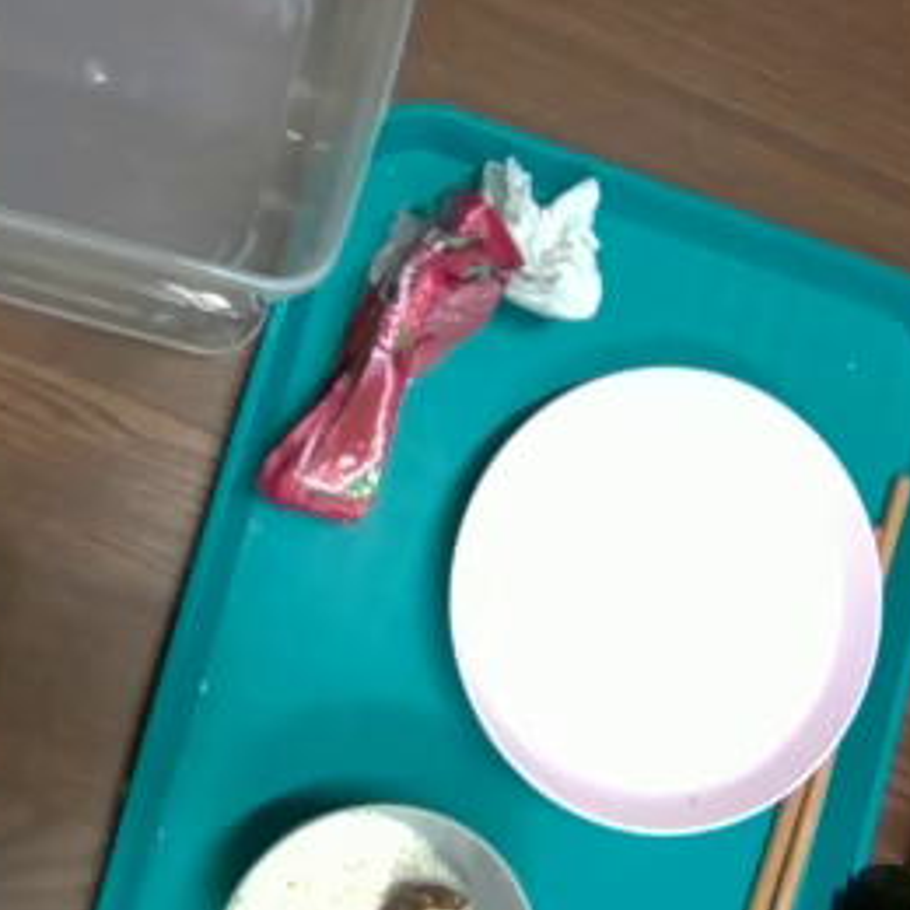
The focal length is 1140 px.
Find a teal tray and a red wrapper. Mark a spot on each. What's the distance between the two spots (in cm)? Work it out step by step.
Teal tray: pixel (313, 715), depth ≈ 45.2 cm
Red wrapper: pixel (432, 306), depth ≈ 42.4 cm
Offset in the image plane ≈ 16.3 cm
Depth offset = 45.2 − 42.4 = 2.8 cm
Straight-line distance = √(offset in the image plane² + depth offset²) = √(16.3² + 2.8²) = 16.5 cm
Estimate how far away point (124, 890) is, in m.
0.437
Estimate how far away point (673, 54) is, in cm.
49.1
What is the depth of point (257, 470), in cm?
44.8
